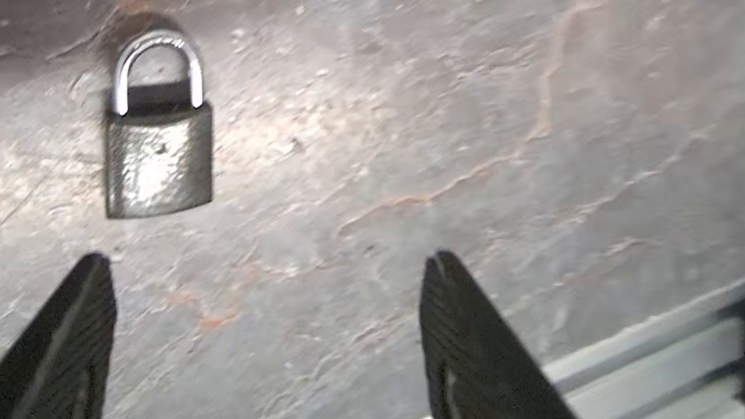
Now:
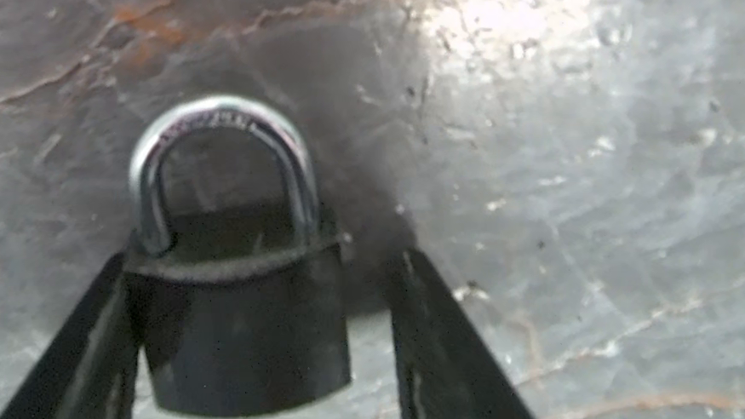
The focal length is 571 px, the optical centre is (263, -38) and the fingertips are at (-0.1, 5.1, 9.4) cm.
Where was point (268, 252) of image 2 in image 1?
[179, 112]
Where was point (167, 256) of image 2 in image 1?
[127, 115]
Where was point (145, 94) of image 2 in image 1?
[129, 40]
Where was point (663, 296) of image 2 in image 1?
[381, 135]
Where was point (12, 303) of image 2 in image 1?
[45, 189]
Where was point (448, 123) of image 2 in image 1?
[274, 46]
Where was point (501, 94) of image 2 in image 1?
[295, 31]
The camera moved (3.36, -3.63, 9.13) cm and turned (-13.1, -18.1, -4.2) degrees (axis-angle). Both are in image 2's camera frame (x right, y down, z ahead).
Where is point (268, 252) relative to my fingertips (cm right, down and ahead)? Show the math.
In image 1: (179, 112)
Lens distortion: small
Without the rotation = (179, 112) rotated by (13.1, 18.1, 4.2) degrees = (356, -22)
Shift in y = -22 − 252 = -274 px
Pixels from centre = -22 − (-38) = 16 px
Depth = (focal length × move down − pixels from centre × move ahead) / shift = (571 × (-3.63) − 16 × 9.13) / (-274) = (-2072.73 − 146.08) / (-274) = -2218.81 / (-274) = 8.1 cm
Right of the camera ≈ 0.1 cm
Down from the camera ≈ 3.8 cm
Offset = (right, down, depth) − fingertips = (0.1, 3.8, 8.1) − (-0.1, 5.1, 9.4) = (0.2, -1.3, -1.3) cm
Between the fingers? maybe
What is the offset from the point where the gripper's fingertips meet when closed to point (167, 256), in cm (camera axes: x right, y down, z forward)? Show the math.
In image 1: (127, 115)
Lens distortion: small
Without the rotation = (127, 115) rotated by (13.1, 18.1, 4.2) degrees = (306, -25)
Shift in y = -25 − 256 = -281 px
Pixels from centre = -25 − (-38) = 13 px
Depth = (focal length × move down − pixels from centre × move ahead) / shift = (571 × (-3.63) − 13 × 9.13) / (-281) = (-2072.73 − 118.69) / (-281) = -2191.42 / (-281) = 7.8 cm
Right of the camera ≈ -1.3 cm
Down from the camera ≈ 3.8 cm
Offset = (right, down, depth) − fingertips = (-1.3, 3.8, 7.8) − (-0.1, 5.1, 9.4) = (-1.2, -1.3, -1.6) cm
Between the fingers? no
